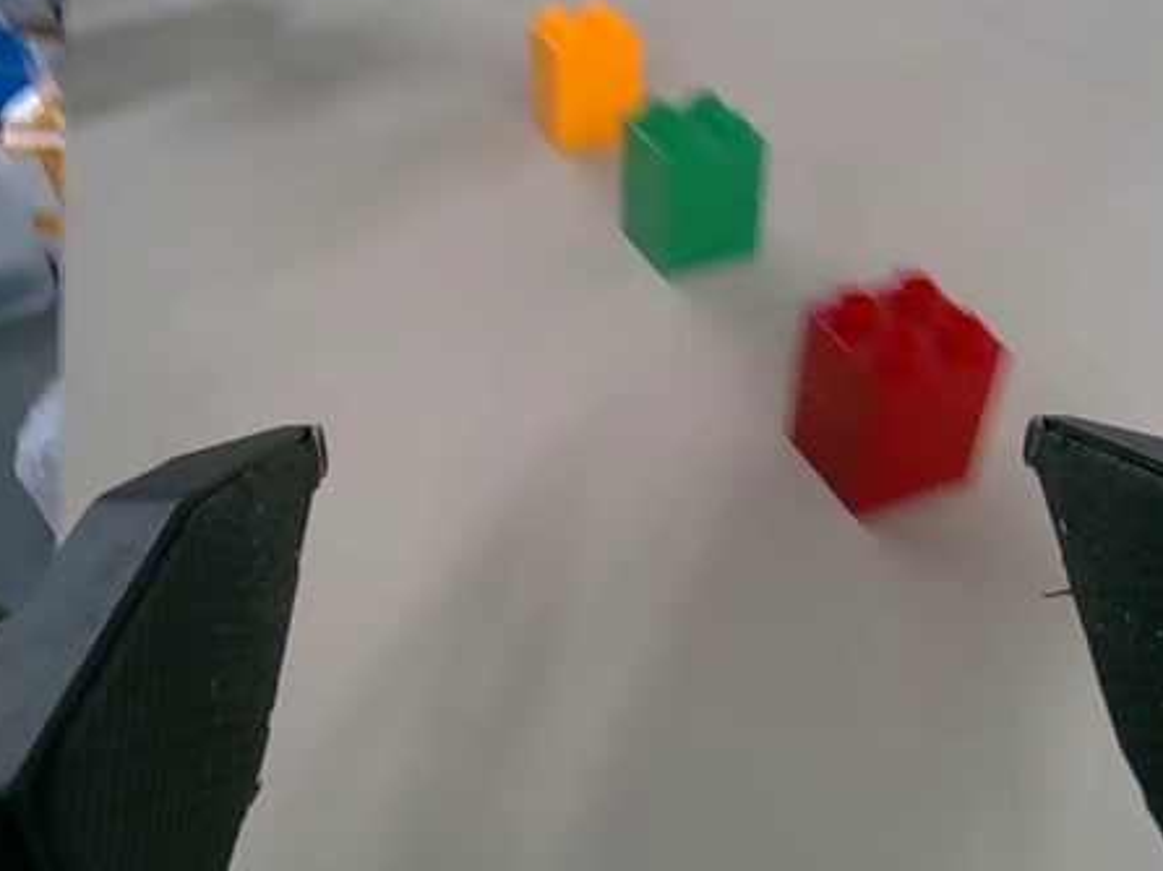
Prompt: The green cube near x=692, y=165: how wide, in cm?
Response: Roughly 4.1 cm.

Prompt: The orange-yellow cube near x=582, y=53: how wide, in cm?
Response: Roughly 4.0 cm.

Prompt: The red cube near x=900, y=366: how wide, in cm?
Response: Roughly 4.0 cm.

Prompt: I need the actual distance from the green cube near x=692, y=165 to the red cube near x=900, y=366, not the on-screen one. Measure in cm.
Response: I get 10.3 cm.

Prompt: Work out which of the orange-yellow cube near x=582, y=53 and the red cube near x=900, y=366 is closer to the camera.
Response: The red cube.

